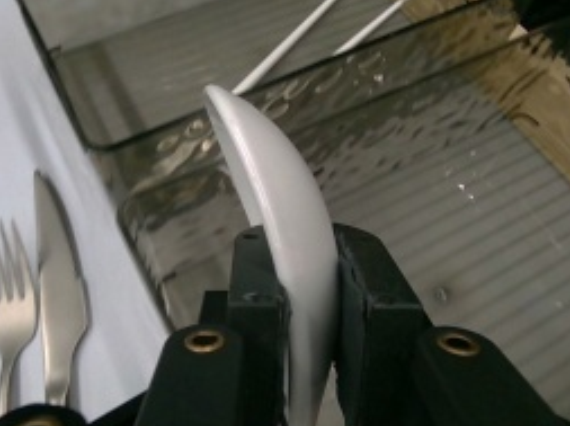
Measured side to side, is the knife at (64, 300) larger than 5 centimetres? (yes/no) No.
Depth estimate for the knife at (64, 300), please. ~24.0 centimetres.
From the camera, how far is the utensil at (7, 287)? ~24.6 centimetres.
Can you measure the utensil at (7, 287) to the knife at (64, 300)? ~3.2 centimetres.
